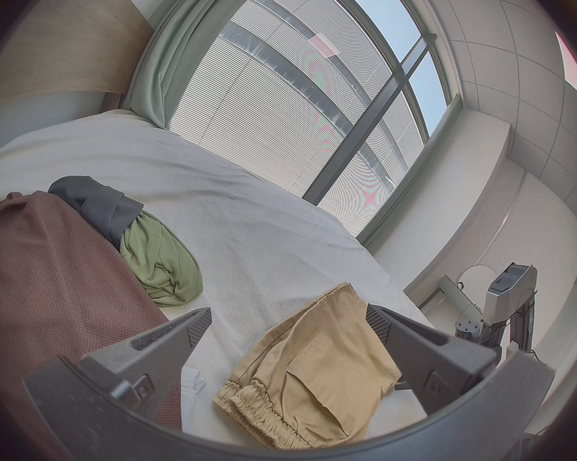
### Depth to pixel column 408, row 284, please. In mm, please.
1658 millimetres

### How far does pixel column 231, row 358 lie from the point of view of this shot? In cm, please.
17 centimetres

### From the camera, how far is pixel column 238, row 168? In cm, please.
93 centimetres

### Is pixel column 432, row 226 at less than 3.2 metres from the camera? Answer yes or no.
Yes

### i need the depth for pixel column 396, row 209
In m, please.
1.86 metres

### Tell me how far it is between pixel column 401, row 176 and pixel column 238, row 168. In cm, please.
199 centimetres

